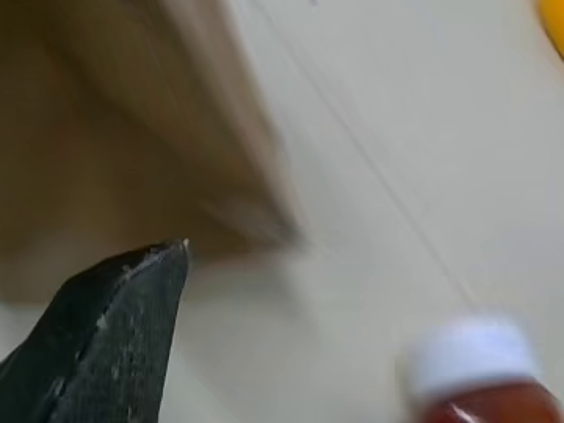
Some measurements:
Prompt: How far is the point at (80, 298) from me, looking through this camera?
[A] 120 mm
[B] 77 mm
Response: [B] 77 mm

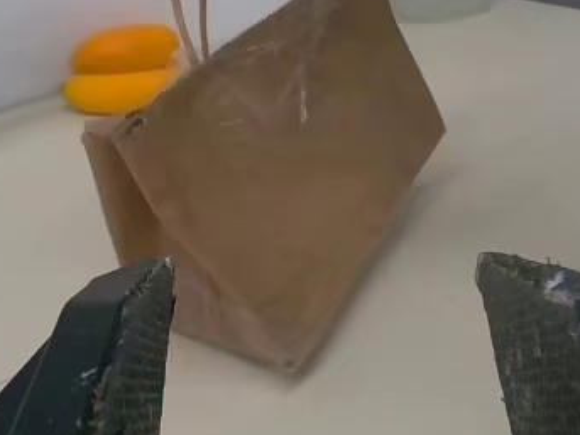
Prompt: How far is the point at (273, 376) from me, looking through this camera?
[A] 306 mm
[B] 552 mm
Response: [A] 306 mm

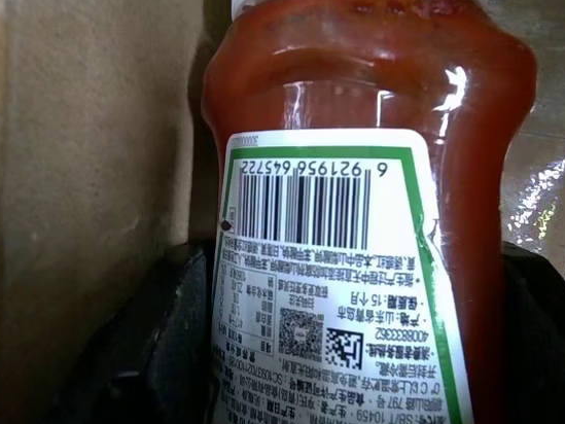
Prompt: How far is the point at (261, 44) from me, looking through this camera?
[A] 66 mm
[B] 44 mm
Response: [A] 66 mm

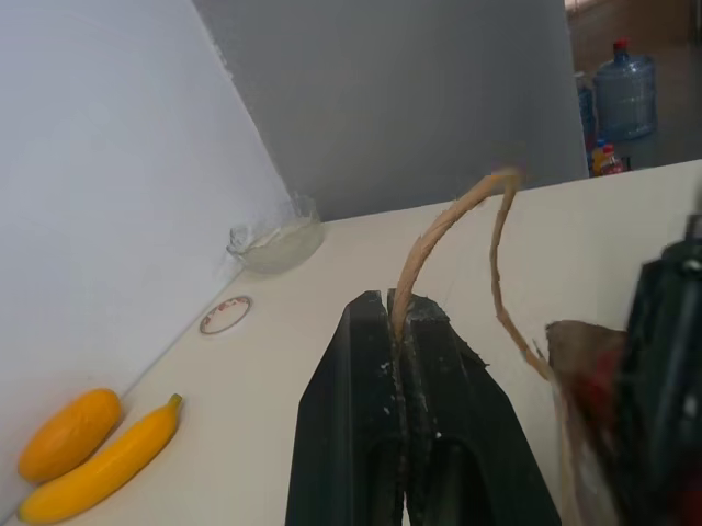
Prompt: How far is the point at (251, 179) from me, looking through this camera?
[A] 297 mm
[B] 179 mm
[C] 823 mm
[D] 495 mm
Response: [C] 823 mm

